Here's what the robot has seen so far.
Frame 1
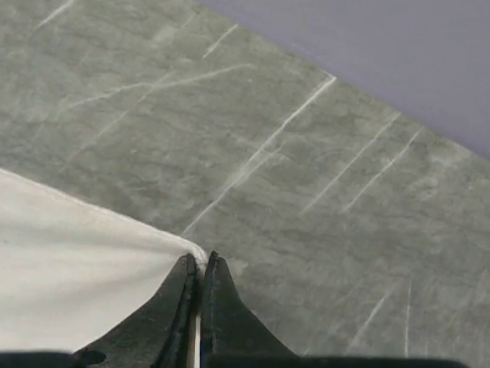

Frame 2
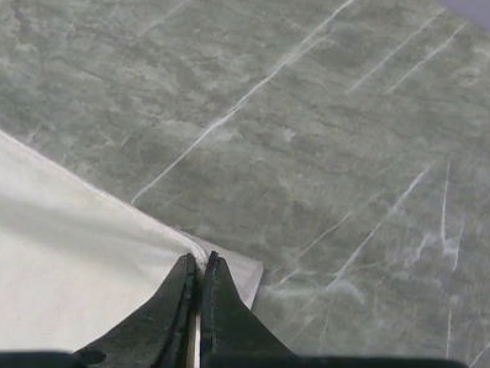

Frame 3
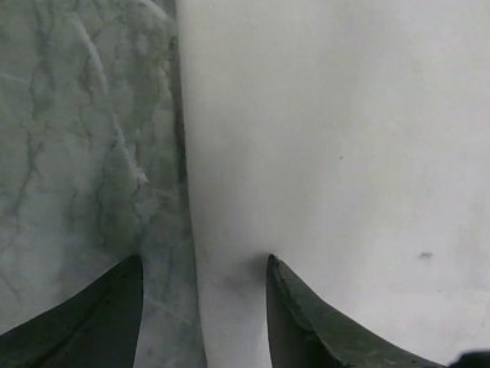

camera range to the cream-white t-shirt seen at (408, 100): 13.8 cm.
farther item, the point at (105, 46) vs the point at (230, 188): The point at (230, 188).
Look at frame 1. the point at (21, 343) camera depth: 25.0 cm.
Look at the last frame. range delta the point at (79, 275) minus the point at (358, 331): 5.8 cm.
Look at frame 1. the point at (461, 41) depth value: 32.5 cm.
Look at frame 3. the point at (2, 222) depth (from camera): 13.3 cm.
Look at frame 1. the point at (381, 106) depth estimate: 30.9 cm.
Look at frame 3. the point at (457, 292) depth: 18.1 cm.
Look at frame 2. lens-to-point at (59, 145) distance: 29.3 cm.
